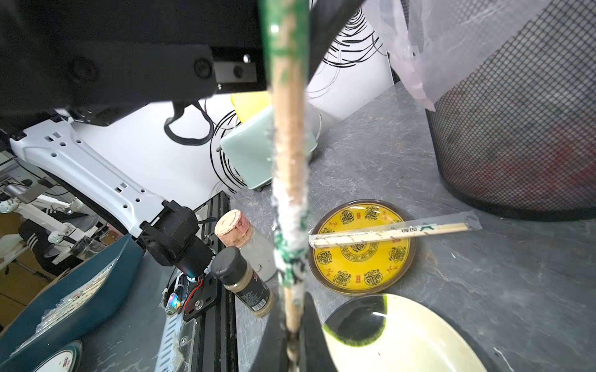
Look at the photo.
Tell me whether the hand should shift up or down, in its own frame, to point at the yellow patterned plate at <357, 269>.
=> Move the gripper down.
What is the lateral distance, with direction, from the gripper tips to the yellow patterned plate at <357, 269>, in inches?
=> Should be 3 inches to the right.
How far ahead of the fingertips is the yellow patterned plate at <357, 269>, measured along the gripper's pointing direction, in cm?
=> 14 centimeters along the approach axis.
